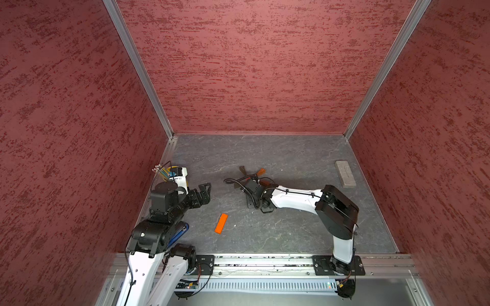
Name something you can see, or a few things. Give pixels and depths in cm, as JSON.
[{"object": "orange flat block", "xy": [223, 219], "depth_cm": 87.2}, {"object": "blue stapler", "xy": [174, 240], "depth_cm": 80.7}, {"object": "aluminium base rail", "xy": [223, 264], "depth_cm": 76.8}, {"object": "grey rectangular eraser block", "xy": [342, 166], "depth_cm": 103.7}]
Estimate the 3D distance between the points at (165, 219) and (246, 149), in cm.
72.0
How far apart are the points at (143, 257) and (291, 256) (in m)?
0.592
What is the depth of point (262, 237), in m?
0.828
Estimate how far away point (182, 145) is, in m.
1.178
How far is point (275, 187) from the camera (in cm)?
66.1
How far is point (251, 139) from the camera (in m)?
1.214
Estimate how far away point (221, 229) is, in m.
0.838
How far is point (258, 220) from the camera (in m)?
0.876
